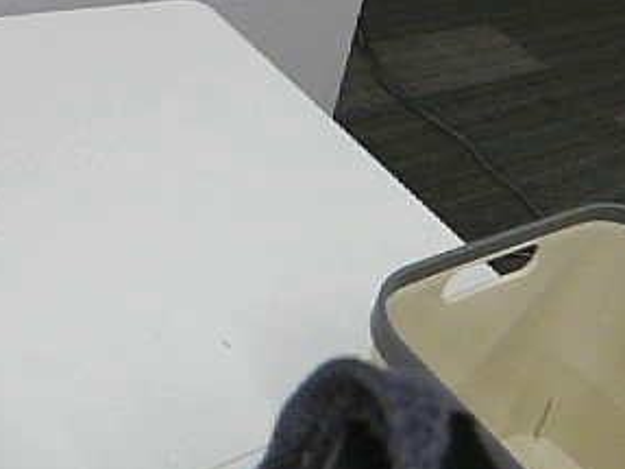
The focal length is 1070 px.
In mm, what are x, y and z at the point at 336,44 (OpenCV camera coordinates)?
(35, -280, 1580)

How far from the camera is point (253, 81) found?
114.6 centimetres

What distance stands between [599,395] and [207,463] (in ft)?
0.921

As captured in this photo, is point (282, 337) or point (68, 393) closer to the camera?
point (68, 393)

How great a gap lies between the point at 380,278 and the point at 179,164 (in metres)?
0.220

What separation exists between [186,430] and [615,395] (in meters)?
0.302

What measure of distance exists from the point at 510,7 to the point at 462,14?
0.196m

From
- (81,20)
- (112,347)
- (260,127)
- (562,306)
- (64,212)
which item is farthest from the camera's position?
(81,20)

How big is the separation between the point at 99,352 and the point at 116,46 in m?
0.448

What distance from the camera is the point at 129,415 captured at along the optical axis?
2.489 ft

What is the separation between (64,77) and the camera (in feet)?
3.539

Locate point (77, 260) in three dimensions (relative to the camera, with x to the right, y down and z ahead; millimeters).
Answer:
(-185, 20, 872)

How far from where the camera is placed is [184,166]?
1001 mm

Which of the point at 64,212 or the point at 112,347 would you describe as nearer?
the point at 112,347

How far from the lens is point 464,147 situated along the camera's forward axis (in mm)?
2519

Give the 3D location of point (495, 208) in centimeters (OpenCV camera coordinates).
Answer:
(40.4, -5.8, 234.8)

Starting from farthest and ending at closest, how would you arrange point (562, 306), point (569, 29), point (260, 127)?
point (569, 29) → point (260, 127) → point (562, 306)

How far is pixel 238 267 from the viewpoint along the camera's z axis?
90.2 centimetres

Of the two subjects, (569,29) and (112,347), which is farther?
(569,29)

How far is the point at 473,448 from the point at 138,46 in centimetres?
108.7

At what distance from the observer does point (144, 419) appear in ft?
2.486

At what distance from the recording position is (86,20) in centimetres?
117.1

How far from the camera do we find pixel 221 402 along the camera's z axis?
783 millimetres
